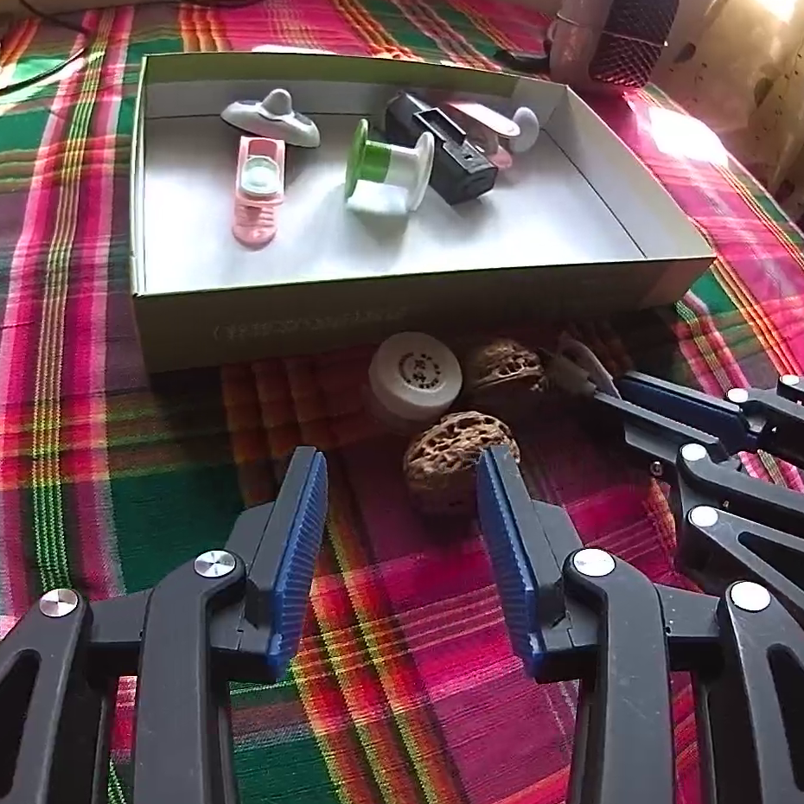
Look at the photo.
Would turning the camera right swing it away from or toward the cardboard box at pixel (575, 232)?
Toward
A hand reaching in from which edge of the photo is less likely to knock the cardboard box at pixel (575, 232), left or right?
Left
